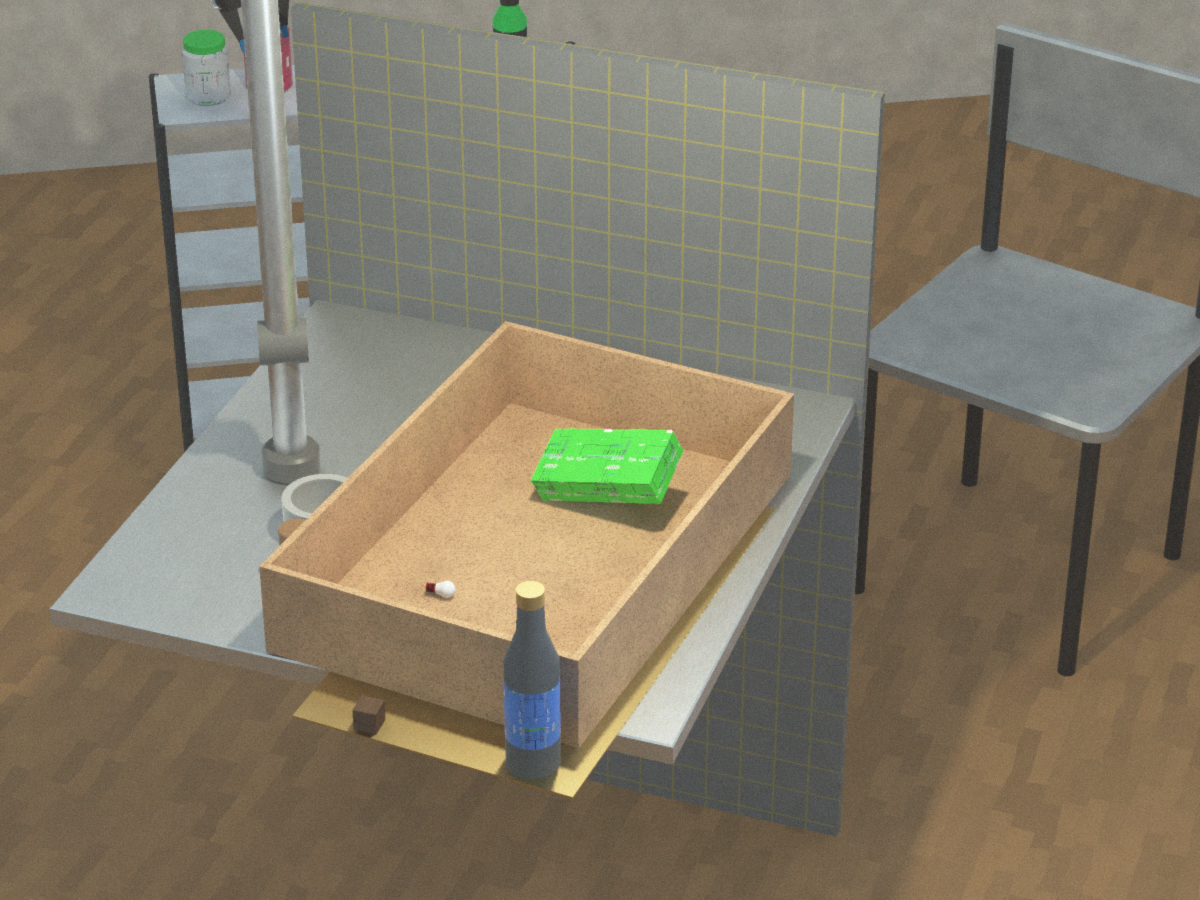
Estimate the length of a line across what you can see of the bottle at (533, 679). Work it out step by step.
Real span ≈ 5.8 cm
Edge pixels: (504, 680), (559, 679)
Span in the image = sqrt((559 - 504)^2 + (680 - 679)^2) = 55 px
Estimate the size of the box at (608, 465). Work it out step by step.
Real span ≈ 17.6 cm
Edge pixels: (538, 464), (675, 467)
Span in the image = sqrt((675 - 538)^2 + (467 - 464)^2) = 137 px
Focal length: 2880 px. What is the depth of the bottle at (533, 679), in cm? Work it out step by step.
Distance from the camera = focal length * real span / span in the image = 2880 * 5.8 / 55 = 303.7 cm
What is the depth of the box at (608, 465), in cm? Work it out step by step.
Distance from the camera = focal length * real span / span in the image = 2880 * 17.6 / 137 = 370.0 cm
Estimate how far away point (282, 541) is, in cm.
339.7
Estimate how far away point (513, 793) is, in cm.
425.0
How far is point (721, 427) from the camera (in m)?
3.607
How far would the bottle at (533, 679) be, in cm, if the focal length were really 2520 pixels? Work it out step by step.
Distance from the camera = focal length * real span / span in the image = 2520 * 5.8 / 55 = 265.7 cm
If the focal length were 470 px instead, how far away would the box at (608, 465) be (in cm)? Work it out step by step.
Distance from the camera = focal length * real span / span in the image = 470 * 17.6 / 137 = 60.4 cm
